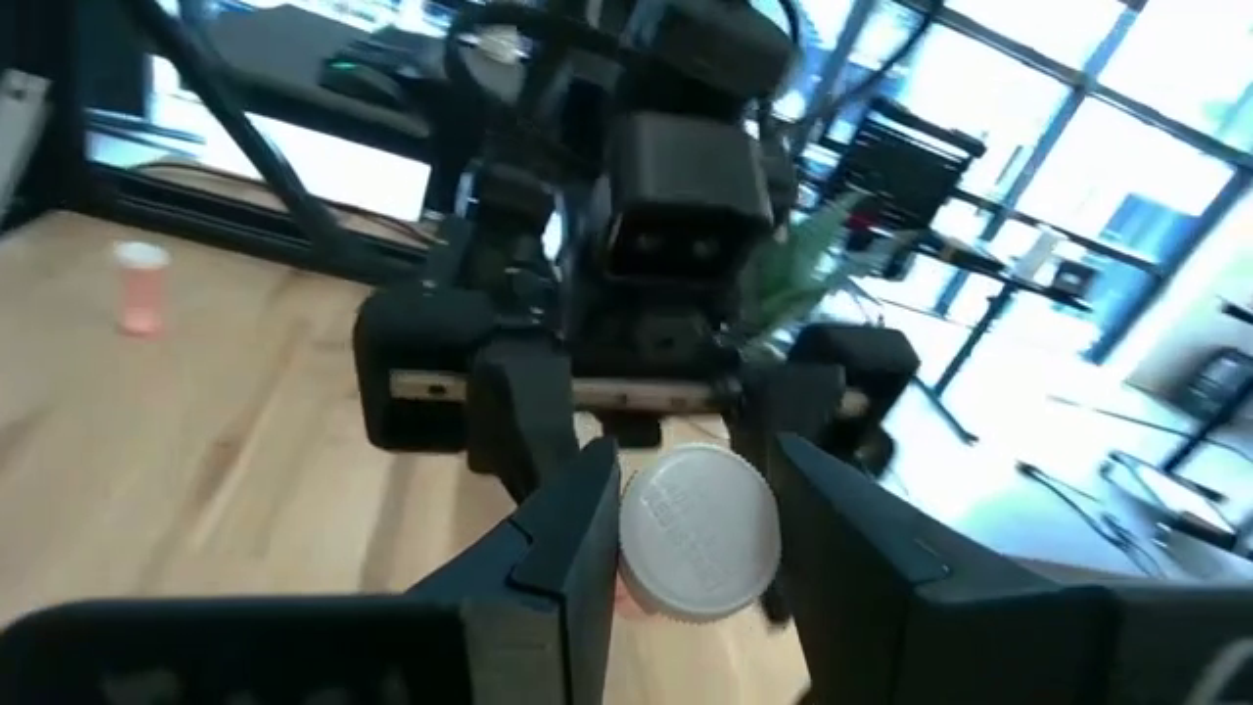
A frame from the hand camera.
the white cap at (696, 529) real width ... 0.9 in
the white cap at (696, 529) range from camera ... 3.6 in
